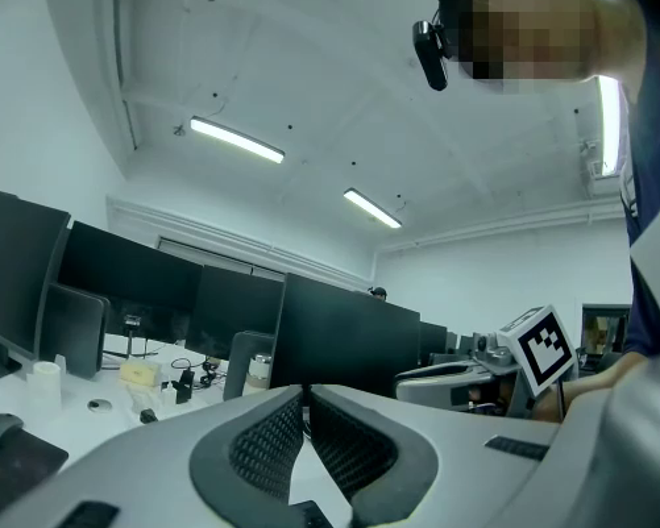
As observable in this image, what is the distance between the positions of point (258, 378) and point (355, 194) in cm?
279.9

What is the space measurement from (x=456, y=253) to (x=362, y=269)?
195.4 cm

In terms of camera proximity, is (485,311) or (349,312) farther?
(485,311)

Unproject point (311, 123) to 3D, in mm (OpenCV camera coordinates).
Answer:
(-196, -1908, 2429)

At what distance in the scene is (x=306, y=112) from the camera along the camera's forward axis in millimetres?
2286

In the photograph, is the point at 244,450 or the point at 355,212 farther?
the point at 355,212

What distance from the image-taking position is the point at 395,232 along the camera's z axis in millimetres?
4506

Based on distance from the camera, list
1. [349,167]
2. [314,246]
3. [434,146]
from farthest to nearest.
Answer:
1. [314,246]
2. [349,167]
3. [434,146]

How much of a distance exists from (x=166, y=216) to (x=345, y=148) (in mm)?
2892

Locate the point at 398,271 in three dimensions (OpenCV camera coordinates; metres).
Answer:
(1.463, 0.152, 4.208)

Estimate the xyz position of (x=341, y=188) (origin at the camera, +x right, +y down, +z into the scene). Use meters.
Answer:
(0.231, -1.367, 3.578)

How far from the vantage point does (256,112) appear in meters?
2.266

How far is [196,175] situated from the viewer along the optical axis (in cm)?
286.8

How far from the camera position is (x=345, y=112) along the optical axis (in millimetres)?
2252

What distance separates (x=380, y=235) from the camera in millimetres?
4783

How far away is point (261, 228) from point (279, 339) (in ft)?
10.774

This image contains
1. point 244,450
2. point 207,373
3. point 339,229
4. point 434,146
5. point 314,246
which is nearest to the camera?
point 244,450

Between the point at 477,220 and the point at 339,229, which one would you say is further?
the point at 339,229

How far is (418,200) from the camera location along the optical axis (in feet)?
11.652

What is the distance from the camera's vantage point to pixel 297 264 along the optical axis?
147.61 inches

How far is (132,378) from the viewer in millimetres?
366

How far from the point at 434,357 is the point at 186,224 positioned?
3.518 m

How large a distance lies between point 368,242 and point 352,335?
173.92 inches
